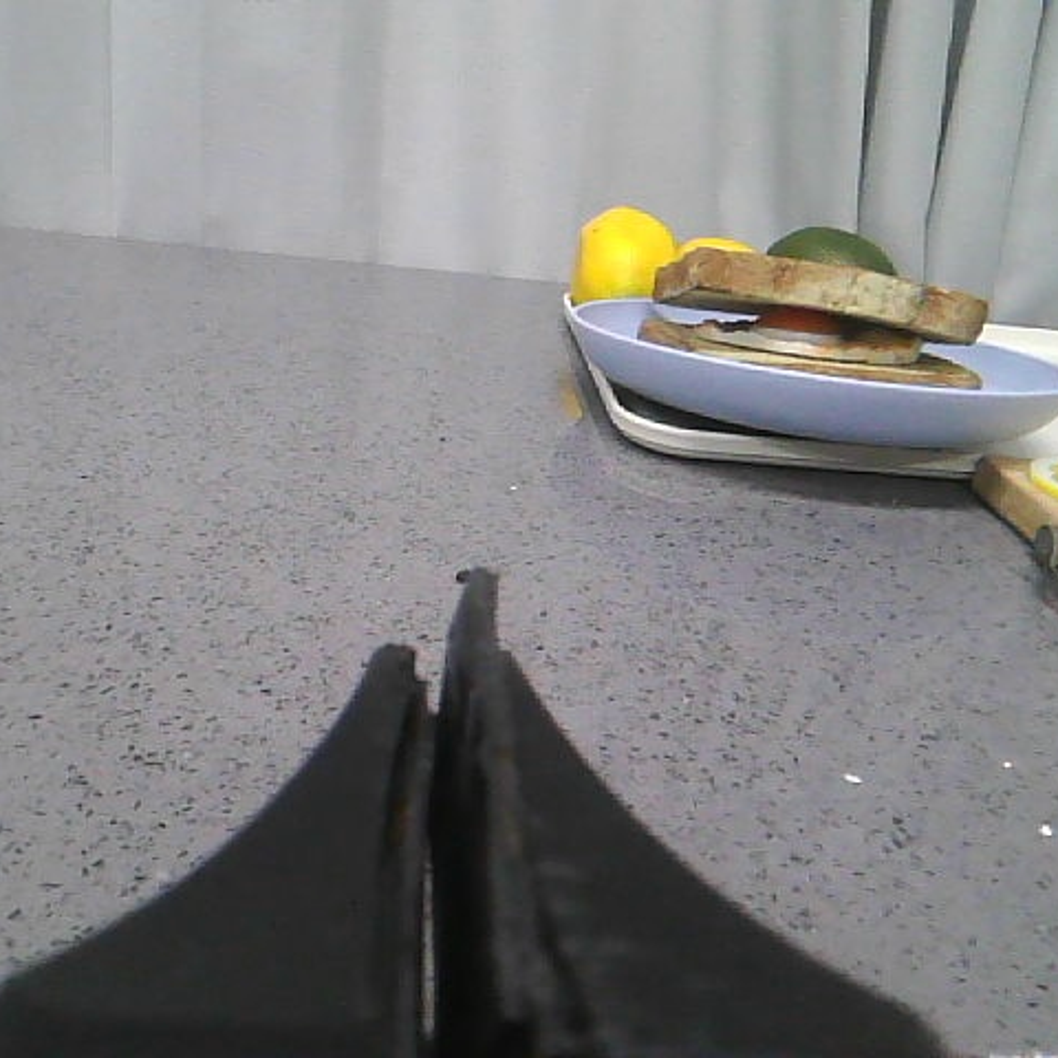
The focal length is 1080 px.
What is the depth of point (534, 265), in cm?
78.7
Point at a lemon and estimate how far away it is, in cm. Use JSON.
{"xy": [624, 243], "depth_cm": 63.0}
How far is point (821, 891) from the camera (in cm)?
23.0
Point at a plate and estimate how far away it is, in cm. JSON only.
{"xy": [732, 397], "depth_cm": 42.6}
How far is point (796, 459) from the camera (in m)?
0.456
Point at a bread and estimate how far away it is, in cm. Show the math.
Pixel: (724, 281)
Opposite edges: (657, 271), (987, 316)
Apparent span = √((987 − 657)² + (316 − 271)²) = 333 px
True span ≈ 14.6 cm
Distance from the camera = focal length × true span ÷ apparent span = 1080 × 14.6 ÷ 333 = 47.4 cm
